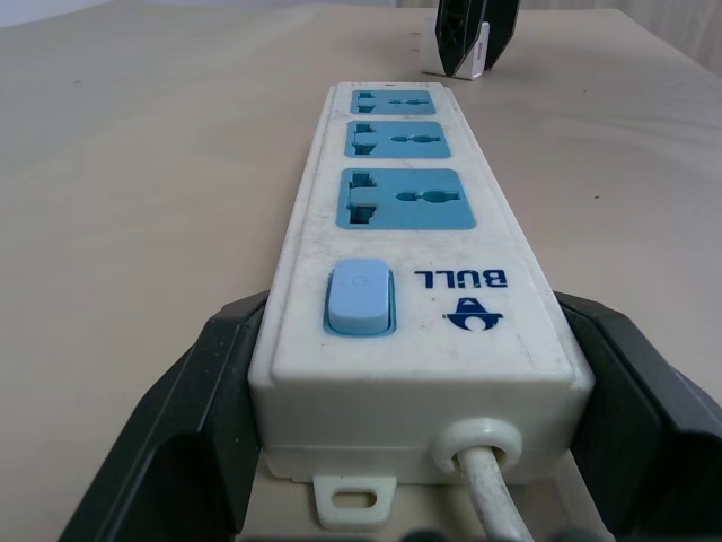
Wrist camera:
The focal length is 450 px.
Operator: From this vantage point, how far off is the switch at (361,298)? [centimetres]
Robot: About 7.7 cm
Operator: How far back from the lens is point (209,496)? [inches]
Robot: About 2.5 in
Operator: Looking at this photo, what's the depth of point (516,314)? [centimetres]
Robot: About 7.9 cm
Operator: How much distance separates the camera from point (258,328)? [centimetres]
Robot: About 8.1 cm
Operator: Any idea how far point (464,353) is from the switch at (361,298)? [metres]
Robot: About 0.019 m
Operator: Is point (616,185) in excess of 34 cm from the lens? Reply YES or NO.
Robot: NO
